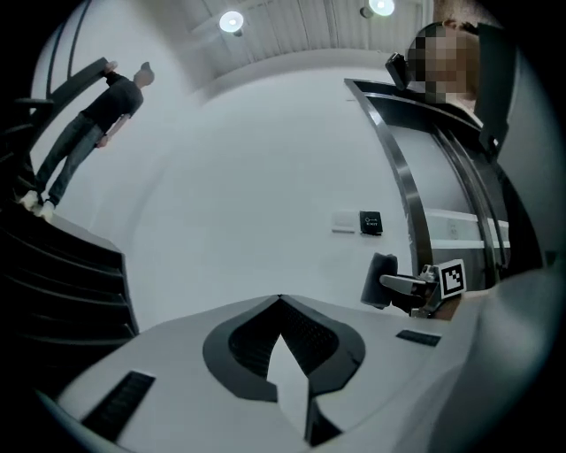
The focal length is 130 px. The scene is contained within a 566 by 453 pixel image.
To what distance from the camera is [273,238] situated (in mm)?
504

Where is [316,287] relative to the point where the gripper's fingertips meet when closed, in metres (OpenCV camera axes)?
(0.100, 0.154, 0.293)

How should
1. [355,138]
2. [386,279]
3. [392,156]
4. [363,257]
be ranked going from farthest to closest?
[355,138] → [392,156] → [363,257] → [386,279]

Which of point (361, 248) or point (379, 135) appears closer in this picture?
point (361, 248)

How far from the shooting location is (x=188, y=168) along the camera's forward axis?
85.2 cm

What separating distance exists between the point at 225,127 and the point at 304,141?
79.9 centimetres

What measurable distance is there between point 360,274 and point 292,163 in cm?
56.7

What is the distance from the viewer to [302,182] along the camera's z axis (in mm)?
573

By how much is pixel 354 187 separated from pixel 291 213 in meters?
0.287

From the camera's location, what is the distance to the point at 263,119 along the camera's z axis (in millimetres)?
895

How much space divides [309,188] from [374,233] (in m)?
0.307

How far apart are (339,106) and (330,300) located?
1253 mm

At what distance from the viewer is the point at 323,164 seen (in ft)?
1.935

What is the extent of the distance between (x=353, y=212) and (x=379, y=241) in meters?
0.142

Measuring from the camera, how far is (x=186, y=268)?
0.539 metres

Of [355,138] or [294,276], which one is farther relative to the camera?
[355,138]

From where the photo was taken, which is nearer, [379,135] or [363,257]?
[363,257]

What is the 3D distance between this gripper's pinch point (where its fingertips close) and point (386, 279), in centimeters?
25.7

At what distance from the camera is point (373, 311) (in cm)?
32.8

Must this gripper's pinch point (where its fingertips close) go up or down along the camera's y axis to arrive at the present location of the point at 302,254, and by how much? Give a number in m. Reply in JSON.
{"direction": "down", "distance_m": 0.052}

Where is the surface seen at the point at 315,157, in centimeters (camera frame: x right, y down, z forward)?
(16.1, -33.0, 61.5)

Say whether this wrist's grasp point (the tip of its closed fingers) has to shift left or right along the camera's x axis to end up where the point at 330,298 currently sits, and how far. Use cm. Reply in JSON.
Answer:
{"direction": "right", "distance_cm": 14.2}

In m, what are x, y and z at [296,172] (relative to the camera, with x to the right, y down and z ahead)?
(0.065, -0.241, 0.601)

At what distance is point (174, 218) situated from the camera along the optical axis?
2.249 feet

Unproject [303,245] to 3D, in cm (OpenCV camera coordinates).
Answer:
(7.4, 7.6, 46.8)

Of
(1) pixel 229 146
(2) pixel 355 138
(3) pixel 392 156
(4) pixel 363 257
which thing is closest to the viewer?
(4) pixel 363 257

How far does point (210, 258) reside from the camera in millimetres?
528
